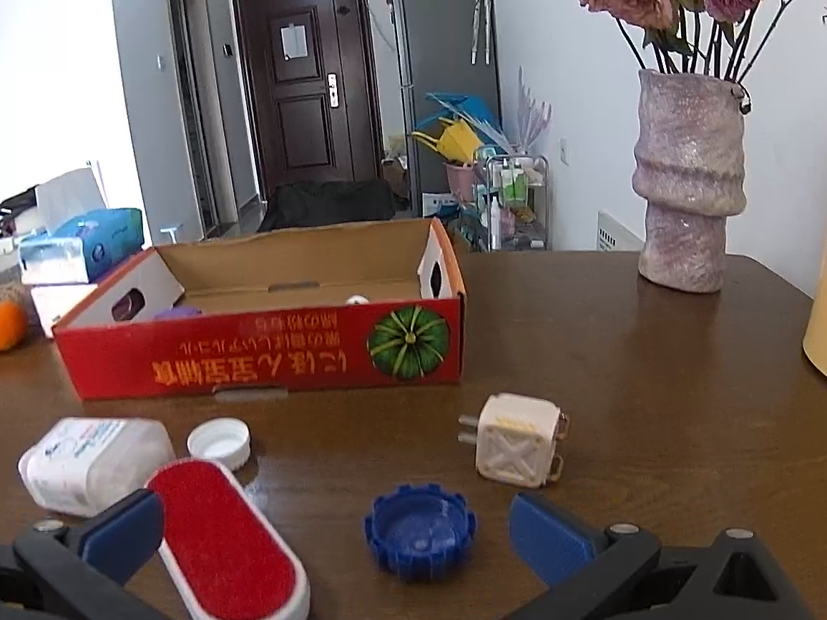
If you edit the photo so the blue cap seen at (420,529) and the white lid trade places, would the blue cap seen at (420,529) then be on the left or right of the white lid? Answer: left
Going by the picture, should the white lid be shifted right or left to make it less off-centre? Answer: right
